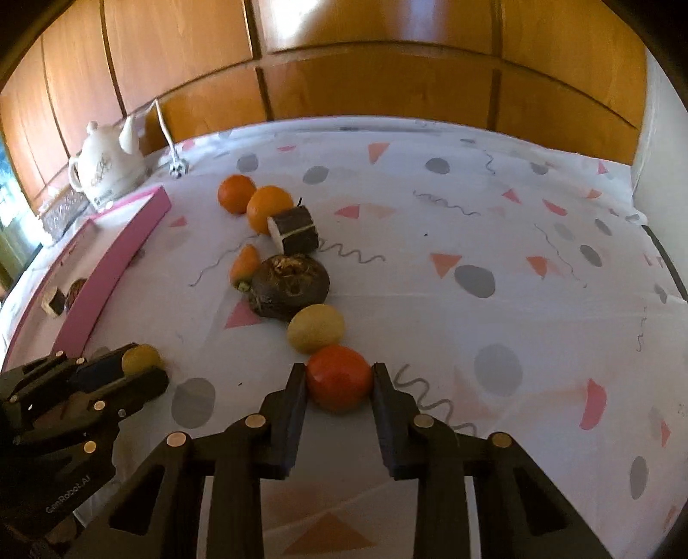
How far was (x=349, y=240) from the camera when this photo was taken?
0.637 ft

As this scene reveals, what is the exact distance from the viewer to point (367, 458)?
9.9 centimetres

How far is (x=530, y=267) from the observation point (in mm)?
161

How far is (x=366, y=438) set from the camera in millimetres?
105

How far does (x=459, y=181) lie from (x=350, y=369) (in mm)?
240

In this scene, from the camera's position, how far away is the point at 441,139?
314mm

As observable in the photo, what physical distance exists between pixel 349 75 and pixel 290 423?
453 mm

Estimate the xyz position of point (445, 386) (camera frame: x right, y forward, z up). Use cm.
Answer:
(5.2, 11.7, -4.2)

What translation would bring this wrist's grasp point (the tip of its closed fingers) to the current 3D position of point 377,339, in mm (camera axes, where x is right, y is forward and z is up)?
(20, 9, 16)

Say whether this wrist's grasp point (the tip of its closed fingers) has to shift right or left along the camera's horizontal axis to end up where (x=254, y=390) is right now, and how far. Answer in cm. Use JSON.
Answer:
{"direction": "left", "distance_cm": 4.3}

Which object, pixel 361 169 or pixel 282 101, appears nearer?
pixel 361 169

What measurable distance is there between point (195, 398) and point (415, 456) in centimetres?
11.3

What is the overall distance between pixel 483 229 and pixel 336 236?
12.3 centimetres

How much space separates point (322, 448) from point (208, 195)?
0.290 metres

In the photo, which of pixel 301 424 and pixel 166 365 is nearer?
pixel 301 424

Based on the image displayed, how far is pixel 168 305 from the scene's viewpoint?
0.540 feet

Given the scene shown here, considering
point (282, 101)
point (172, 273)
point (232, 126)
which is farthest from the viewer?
point (232, 126)

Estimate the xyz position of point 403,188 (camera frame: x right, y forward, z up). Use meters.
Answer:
(0.063, 0.236, 0.108)

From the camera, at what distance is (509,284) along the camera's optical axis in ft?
0.502

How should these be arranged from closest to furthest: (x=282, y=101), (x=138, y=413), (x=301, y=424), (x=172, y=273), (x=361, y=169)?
1. (x=301, y=424)
2. (x=138, y=413)
3. (x=172, y=273)
4. (x=361, y=169)
5. (x=282, y=101)

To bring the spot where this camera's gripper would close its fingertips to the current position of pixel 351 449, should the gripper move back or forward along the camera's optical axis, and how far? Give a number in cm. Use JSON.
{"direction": "back", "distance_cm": 2.7}

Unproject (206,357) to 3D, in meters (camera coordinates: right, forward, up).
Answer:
(-0.076, 0.137, -0.033)

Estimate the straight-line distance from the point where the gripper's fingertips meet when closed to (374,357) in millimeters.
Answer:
19

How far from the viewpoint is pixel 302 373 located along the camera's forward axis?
0.356 ft

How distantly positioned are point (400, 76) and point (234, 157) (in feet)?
0.947

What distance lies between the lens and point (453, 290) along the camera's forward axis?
154 millimetres

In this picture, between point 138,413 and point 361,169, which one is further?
point 361,169
